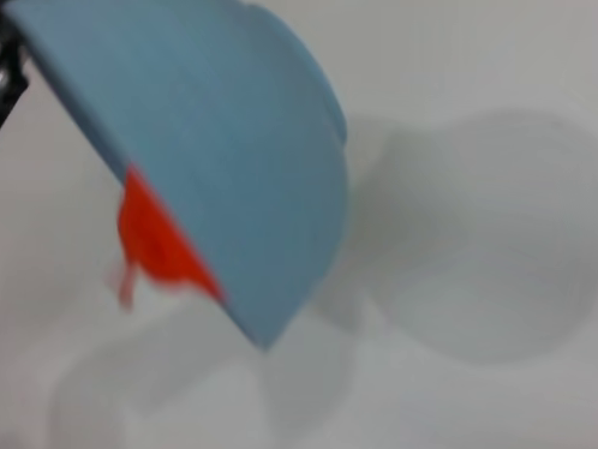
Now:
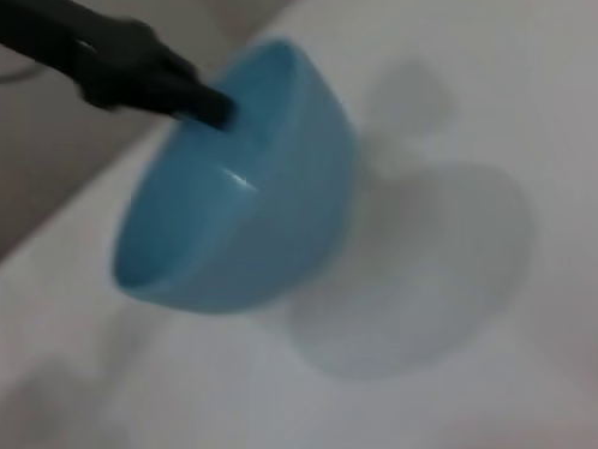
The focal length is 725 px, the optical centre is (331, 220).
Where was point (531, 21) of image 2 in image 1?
[254, 1]
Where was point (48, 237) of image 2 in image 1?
out of view
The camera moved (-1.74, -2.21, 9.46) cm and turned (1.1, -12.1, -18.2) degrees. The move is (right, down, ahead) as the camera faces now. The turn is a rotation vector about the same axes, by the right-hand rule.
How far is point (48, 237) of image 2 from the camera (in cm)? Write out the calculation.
Match in image 1: out of view, so can't triangulate
Depth ≈ 67.5 cm
